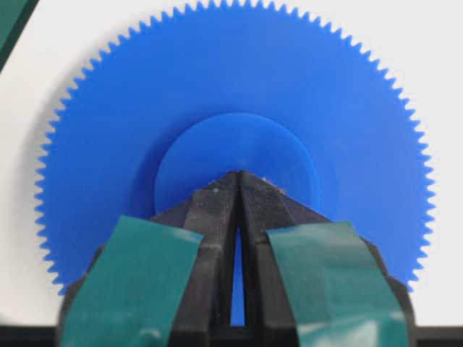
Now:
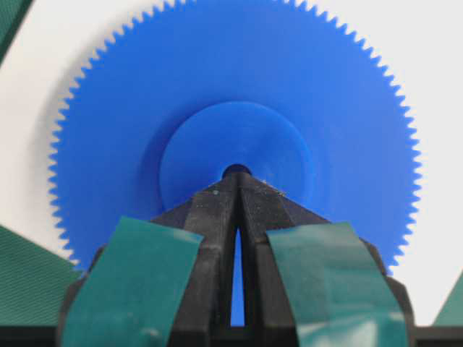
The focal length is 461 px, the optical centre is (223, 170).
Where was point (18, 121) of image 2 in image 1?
out of view
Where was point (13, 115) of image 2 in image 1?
out of view
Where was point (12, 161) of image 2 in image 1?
out of view
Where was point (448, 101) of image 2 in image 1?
out of view
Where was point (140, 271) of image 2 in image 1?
on the gripper
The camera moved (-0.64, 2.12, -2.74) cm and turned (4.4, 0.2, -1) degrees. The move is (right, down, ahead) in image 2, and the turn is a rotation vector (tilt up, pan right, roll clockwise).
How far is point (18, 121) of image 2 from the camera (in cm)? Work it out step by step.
In image 1: out of view, so can't triangulate
Estimated depth ≈ 19.8 cm
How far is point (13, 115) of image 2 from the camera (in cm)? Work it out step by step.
In image 1: out of view, so can't triangulate
Estimated depth ≈ 19.8 cm
